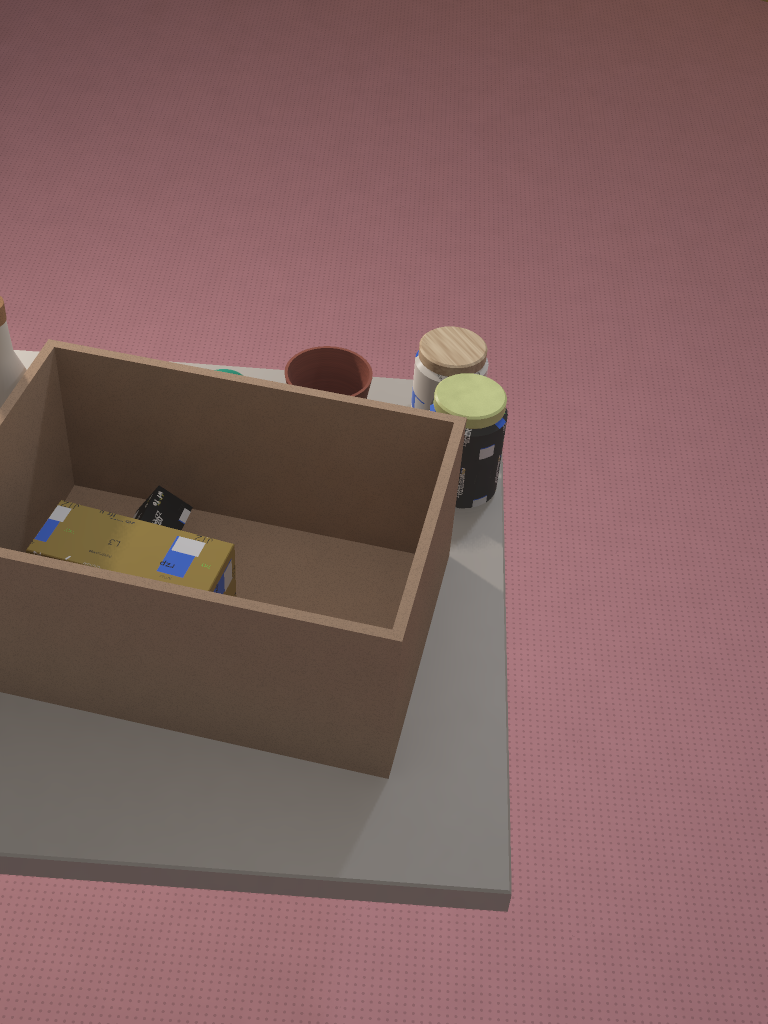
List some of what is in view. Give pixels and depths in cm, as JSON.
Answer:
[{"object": "jar", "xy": [479, 432], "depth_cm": 122.9}]

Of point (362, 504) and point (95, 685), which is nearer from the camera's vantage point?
point (95, 685)

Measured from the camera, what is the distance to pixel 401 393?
1424 mm

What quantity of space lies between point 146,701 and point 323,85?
2.857m

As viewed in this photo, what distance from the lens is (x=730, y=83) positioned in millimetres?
3752

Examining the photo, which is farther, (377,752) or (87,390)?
(87,390)

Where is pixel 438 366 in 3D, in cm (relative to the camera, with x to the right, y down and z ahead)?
(5.4, -14.4, 131.1)

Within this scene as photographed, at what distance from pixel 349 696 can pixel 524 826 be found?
1.027 m

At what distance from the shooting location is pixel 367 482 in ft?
3.936

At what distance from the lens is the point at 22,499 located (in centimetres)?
117.1

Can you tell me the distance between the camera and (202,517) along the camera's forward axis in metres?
1.267

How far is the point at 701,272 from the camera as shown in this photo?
9.992ft

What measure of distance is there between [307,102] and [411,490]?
2582 mm

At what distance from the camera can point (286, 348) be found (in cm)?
275.4

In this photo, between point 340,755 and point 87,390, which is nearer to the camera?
point 340,755

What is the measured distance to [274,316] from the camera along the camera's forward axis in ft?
9.292

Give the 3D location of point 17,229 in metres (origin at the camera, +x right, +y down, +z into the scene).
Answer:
(-0.834, -0.643, 3.018)

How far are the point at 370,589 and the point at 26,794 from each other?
35.3 cm
